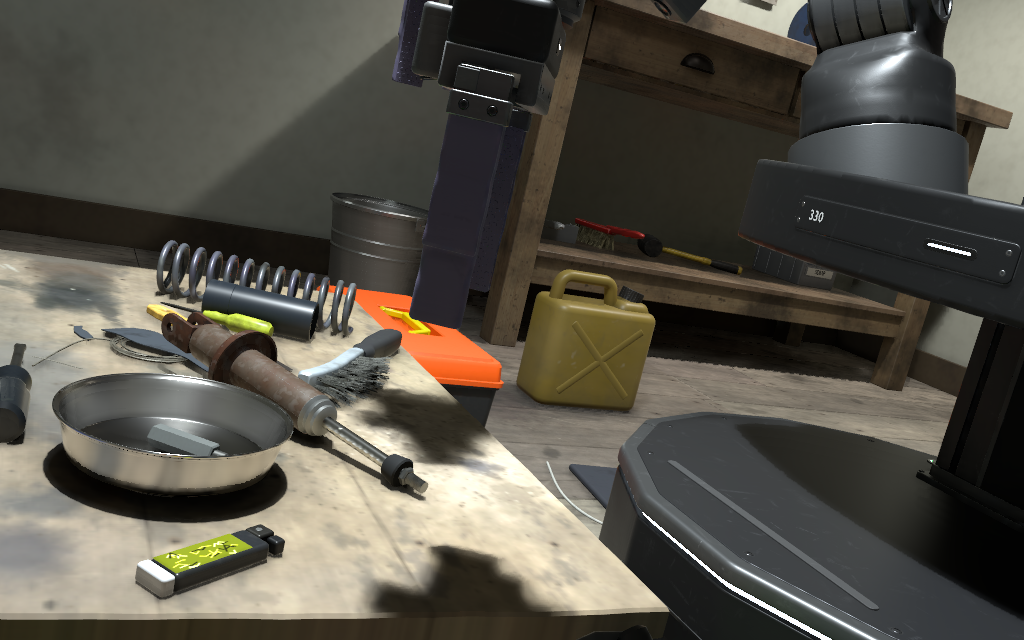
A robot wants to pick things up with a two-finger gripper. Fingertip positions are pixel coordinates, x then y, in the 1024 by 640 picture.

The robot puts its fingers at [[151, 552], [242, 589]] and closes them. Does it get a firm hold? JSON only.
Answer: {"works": true}

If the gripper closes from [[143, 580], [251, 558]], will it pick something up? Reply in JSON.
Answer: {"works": false, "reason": "too_narrow"}

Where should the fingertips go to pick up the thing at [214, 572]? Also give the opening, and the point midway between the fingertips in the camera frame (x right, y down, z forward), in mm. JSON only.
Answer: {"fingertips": [[176, 543], [247, 588]], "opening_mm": 59, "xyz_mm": [-165, 134, 512]}

